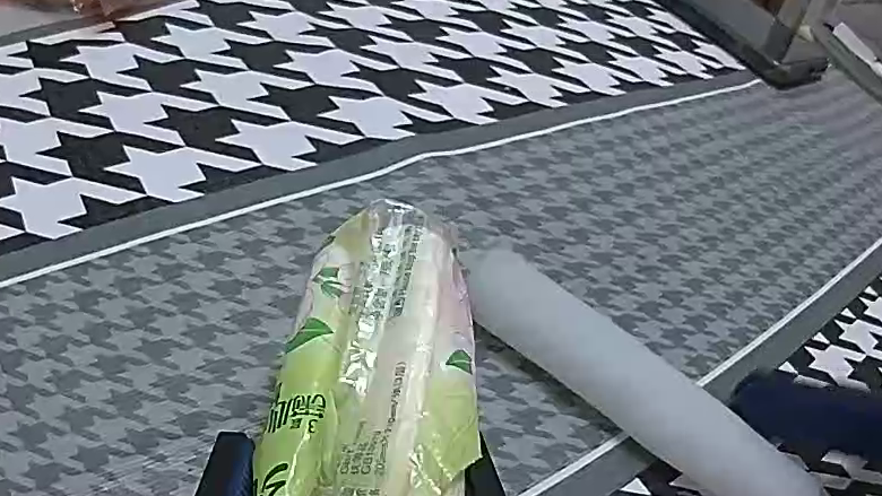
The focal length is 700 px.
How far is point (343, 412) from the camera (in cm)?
10.3
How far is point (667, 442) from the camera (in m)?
0.15
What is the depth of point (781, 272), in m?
0.20
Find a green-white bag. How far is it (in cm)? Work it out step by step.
Position in the image: (370, 441)
Edges: (253, 467), (476, 457)
Size in the image = √((476 − 253)² + (467 − 457)²) = 223 px
Actual size ≈ 3.4 cm
Distance from the camera = focal length × actual size / size in the image = 700 × 3.4 / 223 = 10.7 cm
